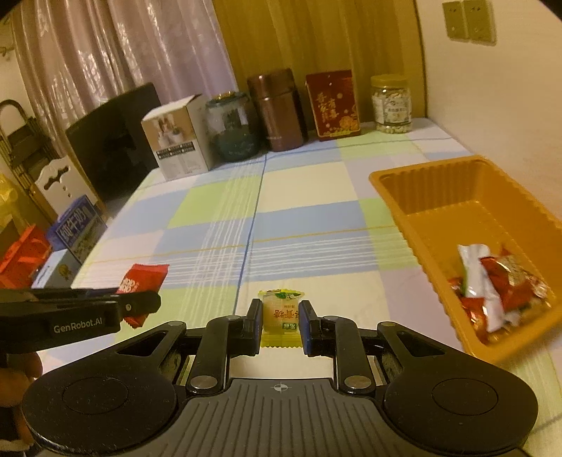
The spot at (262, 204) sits 456 mm from the camera.
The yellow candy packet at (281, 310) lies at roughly 136 mm from the camera.
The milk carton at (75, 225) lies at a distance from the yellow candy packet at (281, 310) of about 991 mm.
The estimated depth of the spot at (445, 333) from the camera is 209 mm.
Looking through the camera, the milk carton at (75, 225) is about 770 mm away.
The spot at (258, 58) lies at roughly 537 mm from the camera.
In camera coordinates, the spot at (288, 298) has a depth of 141 mm.
